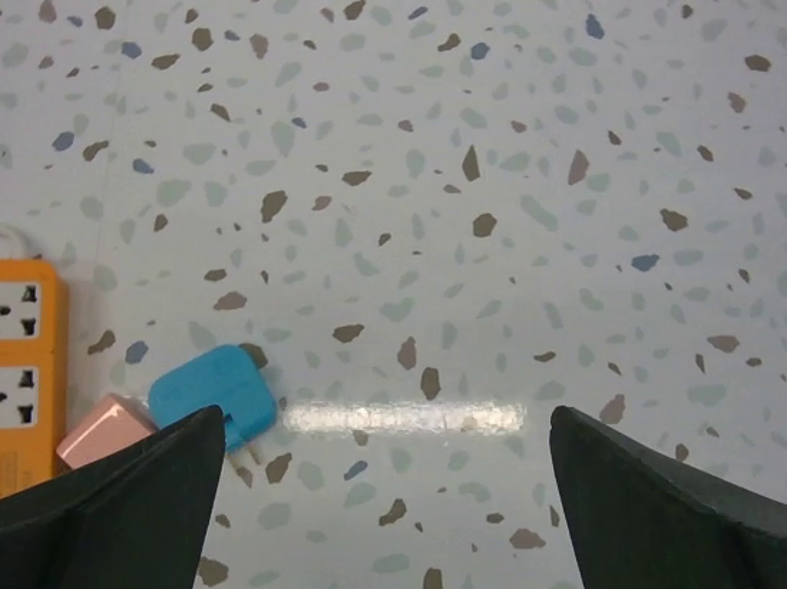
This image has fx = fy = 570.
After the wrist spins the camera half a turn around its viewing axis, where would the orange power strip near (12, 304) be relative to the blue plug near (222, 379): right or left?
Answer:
right
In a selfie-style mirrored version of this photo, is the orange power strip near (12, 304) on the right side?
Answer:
yes
